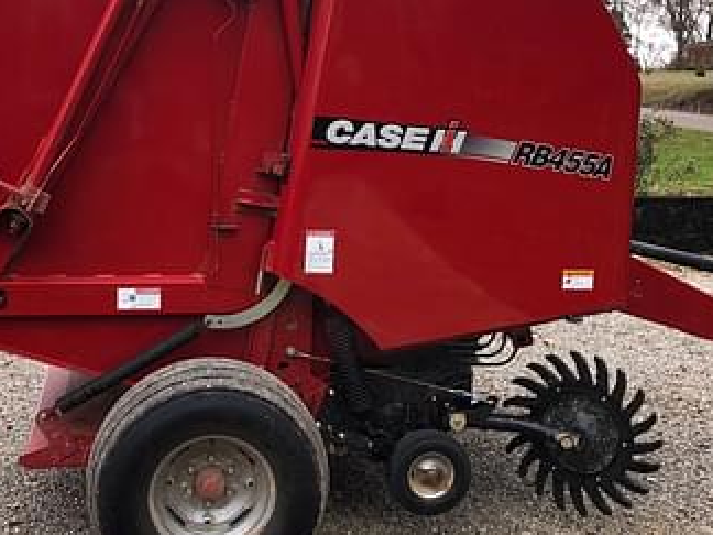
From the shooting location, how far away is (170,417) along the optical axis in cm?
345

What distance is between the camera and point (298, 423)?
355cm

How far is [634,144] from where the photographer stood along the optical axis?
393 centimetres

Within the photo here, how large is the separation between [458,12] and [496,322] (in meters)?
1.06

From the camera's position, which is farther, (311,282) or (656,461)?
(656,461)

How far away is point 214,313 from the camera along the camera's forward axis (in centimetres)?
384

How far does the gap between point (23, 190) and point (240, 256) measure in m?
0.75

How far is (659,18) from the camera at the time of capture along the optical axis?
64.8 m

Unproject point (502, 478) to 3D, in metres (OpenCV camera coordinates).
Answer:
(0.61, 0.88, 4.70)

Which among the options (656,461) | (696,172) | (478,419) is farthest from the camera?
(696,172)

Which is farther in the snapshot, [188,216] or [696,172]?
[696,172]

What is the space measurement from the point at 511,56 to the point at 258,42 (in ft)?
2.77

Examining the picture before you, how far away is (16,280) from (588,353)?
4.12 m

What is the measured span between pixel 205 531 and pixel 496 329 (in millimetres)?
1201

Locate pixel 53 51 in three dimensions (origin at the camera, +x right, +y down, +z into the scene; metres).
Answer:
(-1.00, -0.71, 3.63)

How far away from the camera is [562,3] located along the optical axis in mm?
3753

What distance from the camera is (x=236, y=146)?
376 centimetres

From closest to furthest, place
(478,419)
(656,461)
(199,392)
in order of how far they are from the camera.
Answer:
(199,392) < (478,419) < (656,461)

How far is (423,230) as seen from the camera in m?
3.73

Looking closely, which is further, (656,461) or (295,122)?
(656,461)

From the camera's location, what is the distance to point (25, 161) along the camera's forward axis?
367 centimetres

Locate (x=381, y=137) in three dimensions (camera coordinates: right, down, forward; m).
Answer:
(0.08, -0.42, 3.62)

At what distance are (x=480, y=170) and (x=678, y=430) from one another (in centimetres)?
235
